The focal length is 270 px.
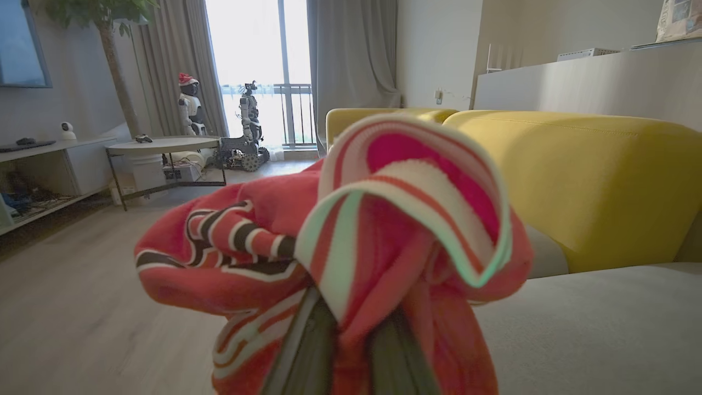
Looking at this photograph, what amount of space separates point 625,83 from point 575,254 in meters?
0.647

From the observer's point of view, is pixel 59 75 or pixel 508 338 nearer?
pixel 508 338

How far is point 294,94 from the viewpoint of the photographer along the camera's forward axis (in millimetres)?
3826

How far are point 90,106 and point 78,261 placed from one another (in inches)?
67.58

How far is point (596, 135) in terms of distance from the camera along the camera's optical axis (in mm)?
689

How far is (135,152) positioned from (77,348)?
146.5 centimetres

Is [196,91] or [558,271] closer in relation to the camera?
[558,271]

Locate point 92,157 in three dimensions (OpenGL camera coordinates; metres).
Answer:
(-1.807, 0.279, -1.870)

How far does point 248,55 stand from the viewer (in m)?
3.538

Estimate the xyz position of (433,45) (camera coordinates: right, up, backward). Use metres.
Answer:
(0.752, 1.363, -2.433)

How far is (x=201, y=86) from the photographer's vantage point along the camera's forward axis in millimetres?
3328

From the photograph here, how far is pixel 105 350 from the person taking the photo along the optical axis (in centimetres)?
82.1

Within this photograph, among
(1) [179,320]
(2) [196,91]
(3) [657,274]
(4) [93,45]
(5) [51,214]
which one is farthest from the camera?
(2) [196,91]

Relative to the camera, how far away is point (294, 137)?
3952 millimetres

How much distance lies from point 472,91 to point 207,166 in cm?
296.2

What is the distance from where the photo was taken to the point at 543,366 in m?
0.354

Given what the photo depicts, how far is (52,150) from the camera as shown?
1.614 m

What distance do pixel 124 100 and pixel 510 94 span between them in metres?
3.078

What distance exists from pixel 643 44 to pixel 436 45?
60.42 inches

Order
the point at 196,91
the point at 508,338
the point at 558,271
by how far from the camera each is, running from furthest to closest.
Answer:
the point at 196,91, the point at 558,271, the point at 508,338

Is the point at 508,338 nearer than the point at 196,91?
Yes

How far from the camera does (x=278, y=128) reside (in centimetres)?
388.9

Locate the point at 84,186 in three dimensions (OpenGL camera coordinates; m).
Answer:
(-1.803, 0.076, -1.801)
